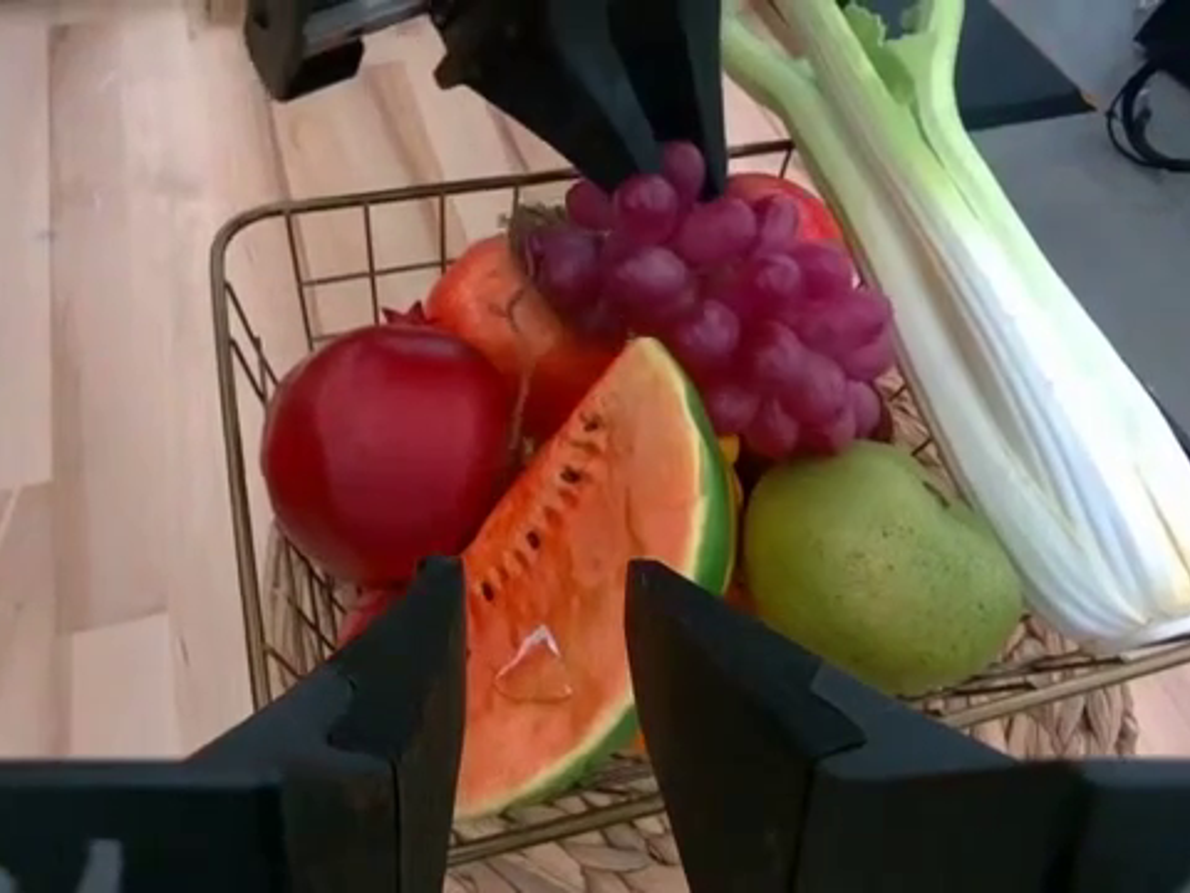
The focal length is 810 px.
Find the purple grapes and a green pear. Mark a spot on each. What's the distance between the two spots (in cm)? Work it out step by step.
Purple grapes: at (735, 284), depth ≈ 22.7 cm
Green pear: at (883, 571), depth ≈ 21.5 cm
Offset in the image plane ≈ 8.7 cm
Depth offset = 22.7 - 21.5 = 1.2 cm
Total distance = √(offset in the image plane² + depth offset²) = √(8.7² + 1.2²) = 8.8 cm
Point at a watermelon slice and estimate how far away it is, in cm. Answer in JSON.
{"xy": [588, 571], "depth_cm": 20.4}
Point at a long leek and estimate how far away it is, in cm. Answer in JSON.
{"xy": [982, 373], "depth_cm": 25.1}
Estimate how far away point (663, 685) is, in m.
0.091
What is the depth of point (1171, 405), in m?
1.491
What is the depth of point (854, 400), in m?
0.231
